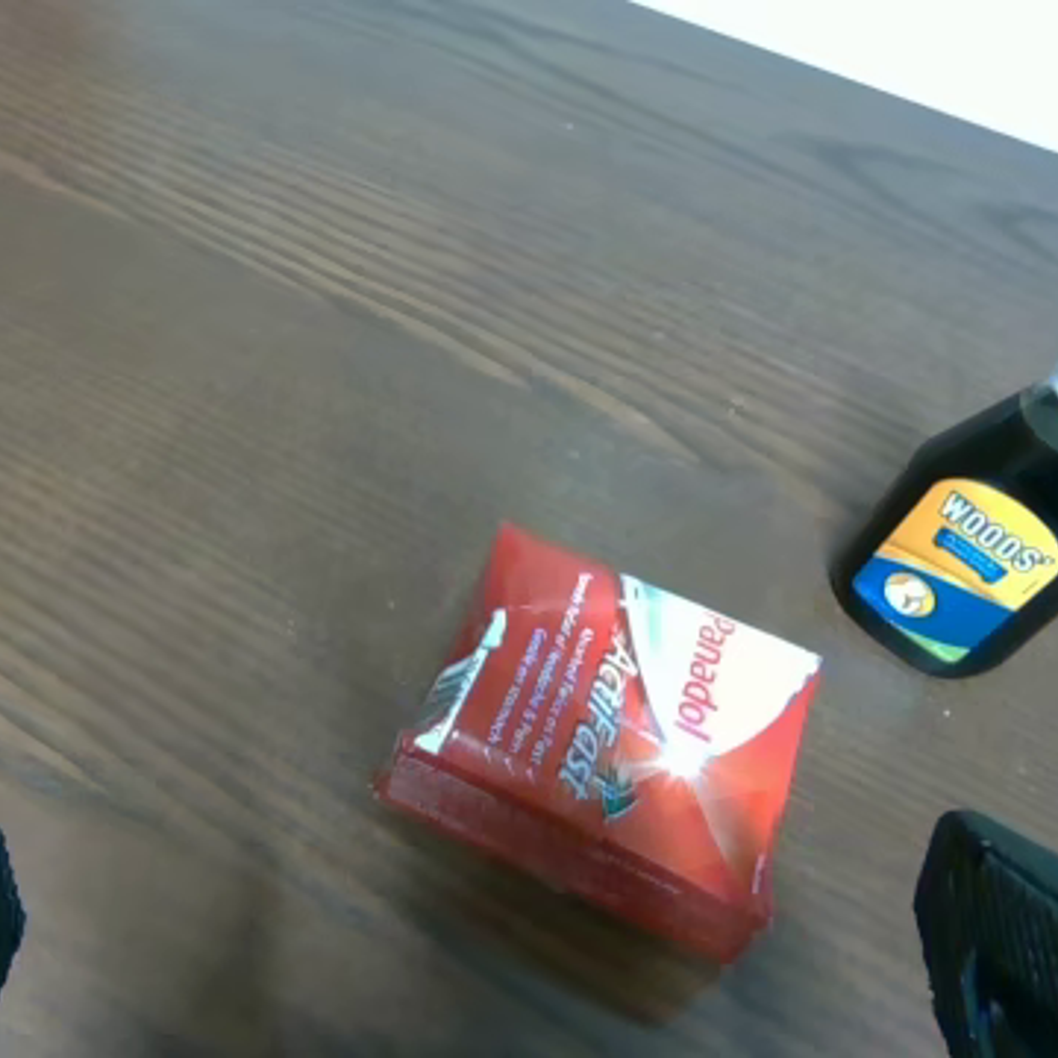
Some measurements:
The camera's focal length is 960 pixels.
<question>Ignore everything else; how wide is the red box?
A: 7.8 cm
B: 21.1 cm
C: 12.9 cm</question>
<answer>A</answer>
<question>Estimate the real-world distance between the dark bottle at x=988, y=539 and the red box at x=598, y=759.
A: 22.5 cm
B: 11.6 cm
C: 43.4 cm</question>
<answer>B</answer>
